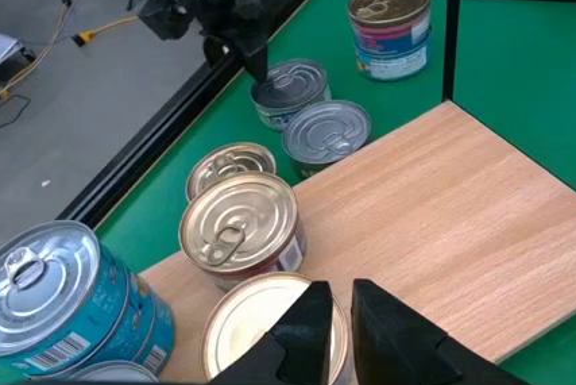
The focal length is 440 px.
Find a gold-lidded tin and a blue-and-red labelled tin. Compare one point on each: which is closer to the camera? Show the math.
Gold-lidded tin: at (240, 227), depth ≈ 29.2 cm
Blue-and-red labelled tin: at (390, 4), depth ≈ 44.1 cm
Compare the depths: 29.2 < 44.1
Closer: gold-lidded tin
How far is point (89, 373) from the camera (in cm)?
23.5
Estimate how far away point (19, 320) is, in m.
0.226
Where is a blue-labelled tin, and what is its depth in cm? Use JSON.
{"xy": [51, 314], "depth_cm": 22.4}
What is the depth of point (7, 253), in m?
0.259
